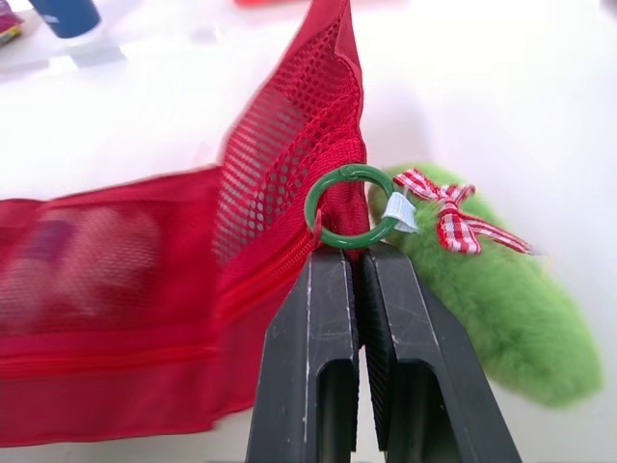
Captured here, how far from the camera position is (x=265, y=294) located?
127 mm

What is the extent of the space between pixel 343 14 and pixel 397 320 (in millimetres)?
132

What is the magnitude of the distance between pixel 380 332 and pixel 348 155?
55mm

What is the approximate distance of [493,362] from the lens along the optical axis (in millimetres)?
81

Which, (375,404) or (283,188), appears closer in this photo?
(375,404)

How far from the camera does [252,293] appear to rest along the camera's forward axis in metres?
0.13

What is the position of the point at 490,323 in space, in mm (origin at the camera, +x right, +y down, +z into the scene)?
(40, 21, 82)

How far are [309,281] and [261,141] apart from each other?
101 millimetres

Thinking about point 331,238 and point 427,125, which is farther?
point 427,125

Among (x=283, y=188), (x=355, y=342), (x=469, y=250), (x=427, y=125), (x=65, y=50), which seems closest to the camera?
(x=355, y=342)

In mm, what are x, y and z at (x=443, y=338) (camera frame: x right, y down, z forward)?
(22, 18, 62)

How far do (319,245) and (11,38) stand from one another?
24.74 inches

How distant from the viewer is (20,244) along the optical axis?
0.24 m

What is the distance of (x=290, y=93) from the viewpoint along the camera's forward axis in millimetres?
154

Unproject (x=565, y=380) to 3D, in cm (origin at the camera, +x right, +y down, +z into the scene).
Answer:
(5.2, 3.1, 7.5)

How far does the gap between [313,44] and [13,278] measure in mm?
216

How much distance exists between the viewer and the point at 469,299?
3.34 inches

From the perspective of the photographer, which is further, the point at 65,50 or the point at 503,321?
the point at 65,50

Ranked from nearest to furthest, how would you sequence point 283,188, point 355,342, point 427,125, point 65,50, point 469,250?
1. point 355,342
2. point 469,250
3. point 283,188
4. point 427,125
5. point 65,50

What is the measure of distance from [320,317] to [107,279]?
191 mm

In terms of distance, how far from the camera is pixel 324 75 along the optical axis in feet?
0.47

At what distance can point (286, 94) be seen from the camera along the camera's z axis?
0.16 meters

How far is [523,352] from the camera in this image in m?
0.08
